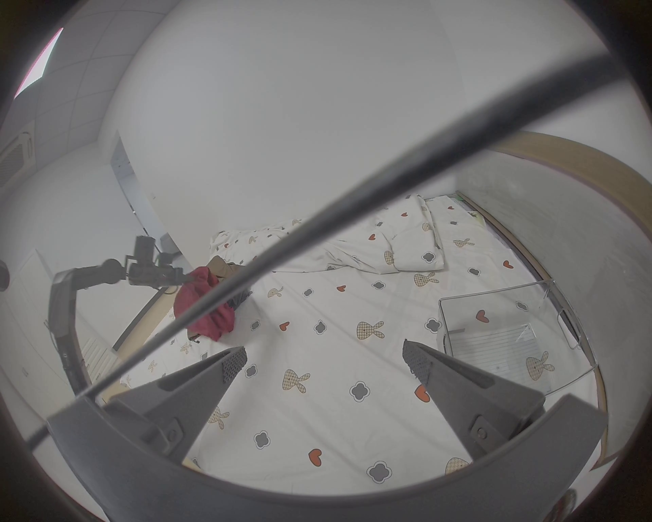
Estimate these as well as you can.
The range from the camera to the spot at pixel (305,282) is 767 millimeters.
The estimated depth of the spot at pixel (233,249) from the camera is 1238 millimeters.
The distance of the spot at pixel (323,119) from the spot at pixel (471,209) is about 1006 millimeters.
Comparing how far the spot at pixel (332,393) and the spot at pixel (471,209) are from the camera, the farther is the spot at pixel (471,209).
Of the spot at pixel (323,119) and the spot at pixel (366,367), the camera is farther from the spot at pixel (323,119).
